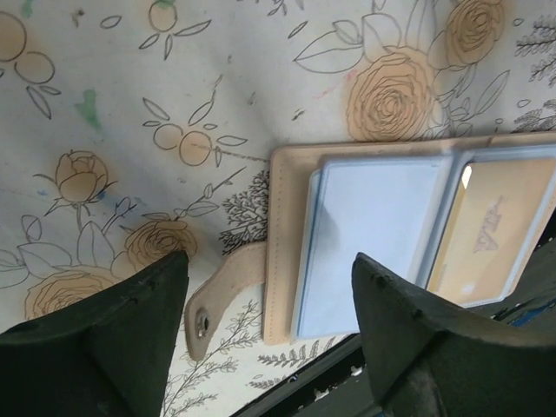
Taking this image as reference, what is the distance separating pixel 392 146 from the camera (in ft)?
0.50

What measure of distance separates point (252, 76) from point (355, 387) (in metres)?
0.20

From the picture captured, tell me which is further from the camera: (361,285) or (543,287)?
(543,287)

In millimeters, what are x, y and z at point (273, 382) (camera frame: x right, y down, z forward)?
(-3, 98, 209)

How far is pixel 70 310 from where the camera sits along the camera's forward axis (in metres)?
0.09

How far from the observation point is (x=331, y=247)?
6.39 inches

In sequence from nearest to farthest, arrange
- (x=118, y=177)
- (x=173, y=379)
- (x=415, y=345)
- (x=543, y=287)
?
(x=415, y=345)
(x=118, y=177)
(x=173, y=379)
(x=543, y=287)

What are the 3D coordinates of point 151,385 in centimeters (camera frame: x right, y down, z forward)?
(-3.6, 5.0, 10.4)

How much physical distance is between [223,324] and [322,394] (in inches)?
3.85

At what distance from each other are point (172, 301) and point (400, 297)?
7.3 centimetres

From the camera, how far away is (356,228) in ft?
0.53

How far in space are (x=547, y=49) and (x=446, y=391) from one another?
0.16m

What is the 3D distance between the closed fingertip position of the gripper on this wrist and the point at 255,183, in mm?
30

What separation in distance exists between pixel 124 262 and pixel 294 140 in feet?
0.26

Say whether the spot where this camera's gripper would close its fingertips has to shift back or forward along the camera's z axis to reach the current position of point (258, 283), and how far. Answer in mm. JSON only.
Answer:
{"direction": "forward", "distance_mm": 21}

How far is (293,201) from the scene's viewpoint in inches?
5.90

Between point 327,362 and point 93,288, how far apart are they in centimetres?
14.0

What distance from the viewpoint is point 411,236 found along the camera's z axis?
17.3 cm

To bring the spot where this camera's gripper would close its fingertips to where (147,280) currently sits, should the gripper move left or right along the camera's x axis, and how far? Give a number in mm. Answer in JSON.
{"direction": "left", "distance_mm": 33}

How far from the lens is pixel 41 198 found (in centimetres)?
12.2

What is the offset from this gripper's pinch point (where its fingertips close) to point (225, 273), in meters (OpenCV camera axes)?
(-0.017, 0.006, 0.004)

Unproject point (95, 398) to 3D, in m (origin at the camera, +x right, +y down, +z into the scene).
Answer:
(-0.035, 0.037, 0.071)

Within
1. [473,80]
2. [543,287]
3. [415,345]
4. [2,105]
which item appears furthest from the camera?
[543,287]

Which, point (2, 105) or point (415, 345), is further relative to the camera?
point (2, 105)

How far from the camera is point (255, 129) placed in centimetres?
13.4

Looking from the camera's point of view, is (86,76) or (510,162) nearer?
(86,76)

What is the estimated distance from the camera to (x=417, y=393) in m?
0.08
